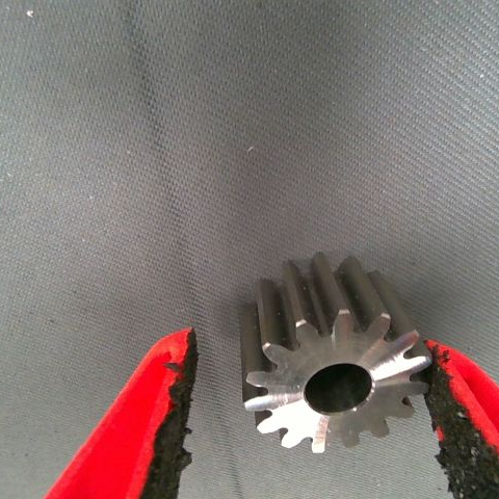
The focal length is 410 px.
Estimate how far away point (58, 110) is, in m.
0.080
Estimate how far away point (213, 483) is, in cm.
14.0
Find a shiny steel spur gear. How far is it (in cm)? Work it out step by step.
Pixel: (333, 352)
Endpoints: (244, 401), (403, 310)
Apparent size = √((403 - 244)² + (401 - 310)²) = 183 px
Real size ≈ 3.8 cm
Depth = focal length × real size / apparent size = 410 × 3.8 / 183 = 8.5 cm
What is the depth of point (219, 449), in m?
0.132
